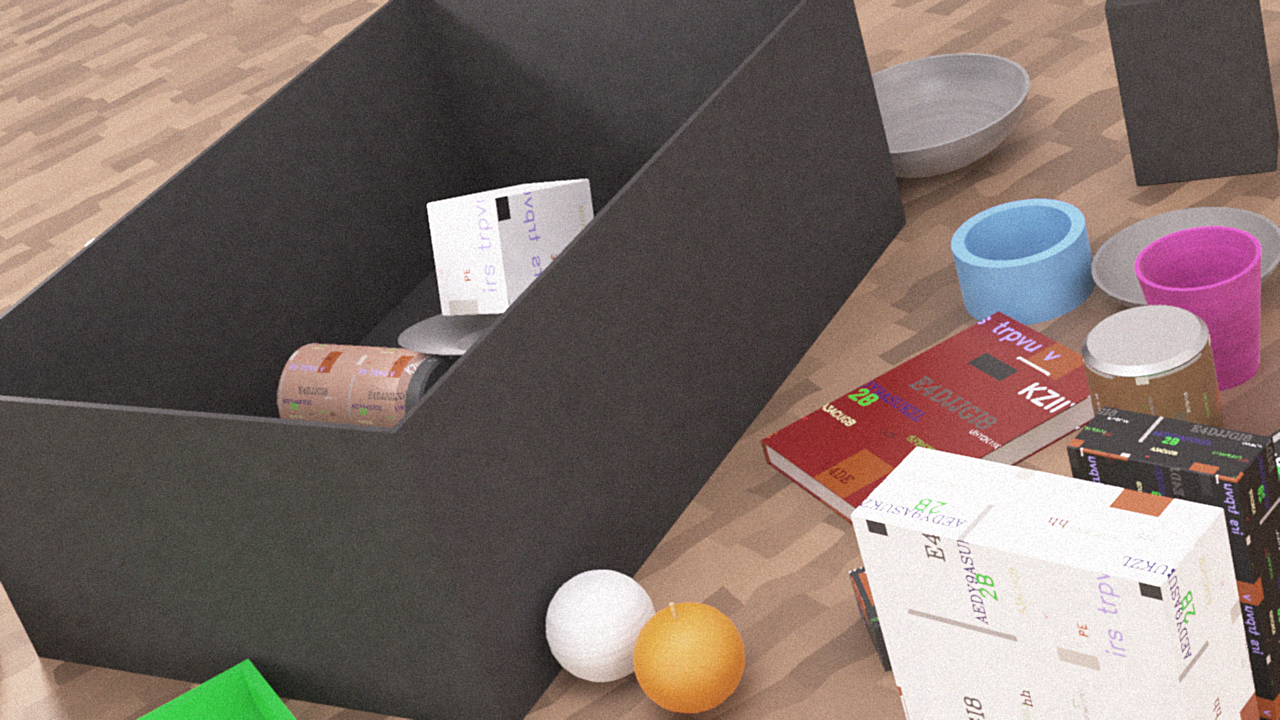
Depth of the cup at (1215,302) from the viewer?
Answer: 1.44 meters
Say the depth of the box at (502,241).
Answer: 1.68 meters
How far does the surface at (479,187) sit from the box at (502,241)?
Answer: 0.31 meters
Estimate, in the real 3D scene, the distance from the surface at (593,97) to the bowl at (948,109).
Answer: 0.30 meters
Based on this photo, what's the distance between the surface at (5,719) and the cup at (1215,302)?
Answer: 0.83 meters
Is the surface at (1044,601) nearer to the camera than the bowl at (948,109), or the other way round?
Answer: the surface at (1044,601)
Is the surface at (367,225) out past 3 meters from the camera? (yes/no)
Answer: no
